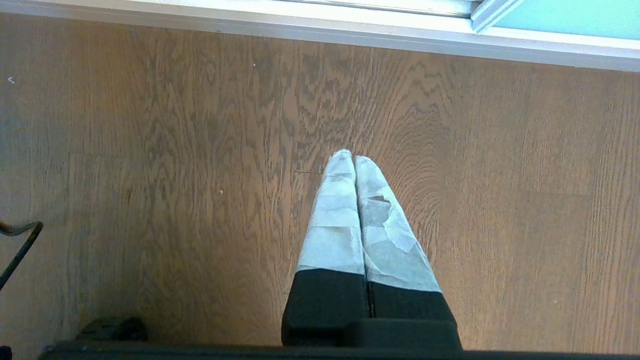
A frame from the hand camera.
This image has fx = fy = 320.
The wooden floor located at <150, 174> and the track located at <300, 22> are 0.366 m apart.
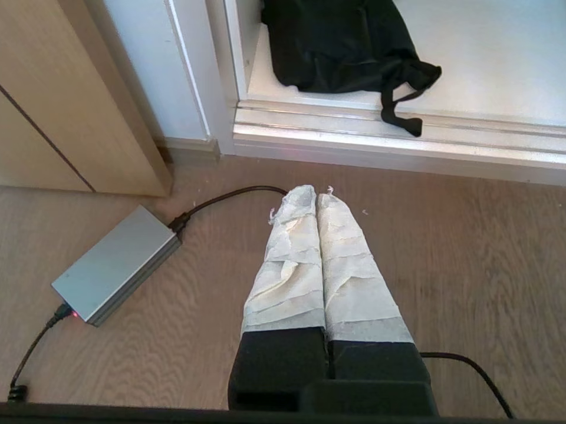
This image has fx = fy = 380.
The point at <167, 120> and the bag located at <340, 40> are 0.407 m apart.
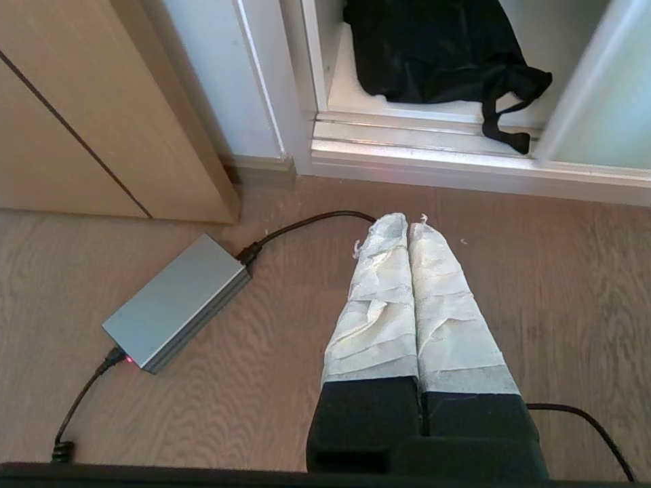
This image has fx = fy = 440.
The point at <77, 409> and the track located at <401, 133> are 0.722 m apart.
